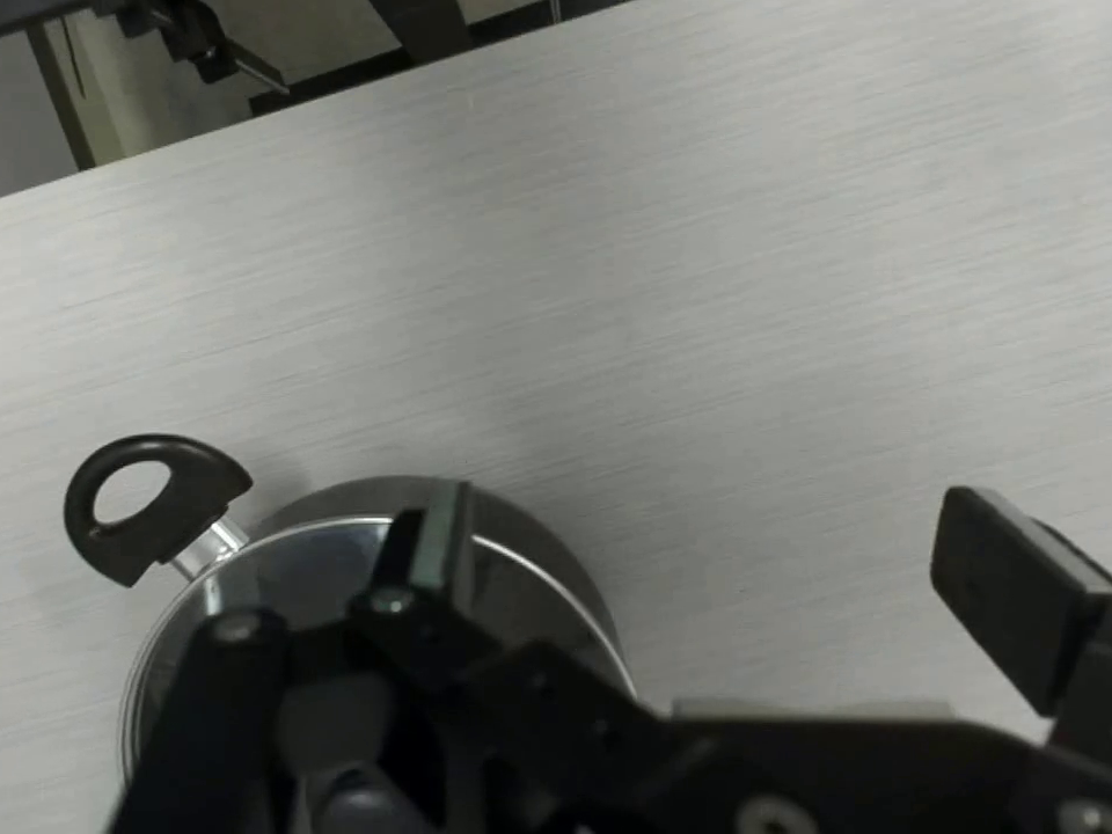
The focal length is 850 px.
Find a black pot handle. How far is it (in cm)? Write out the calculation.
Location: (140, 540)
Endpoints: (79, 552), (205, 444)
Size in the image = √((205 − 79)² + (552 − 444)²) = 166 px
Real size ≈ 7.8 cm
Distance = focal length × real size / size in the image = 850 × 7.8 / 166 = 39.9 cm
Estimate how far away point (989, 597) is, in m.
0.143
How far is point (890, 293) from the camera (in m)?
0.473
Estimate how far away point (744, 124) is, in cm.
45.4
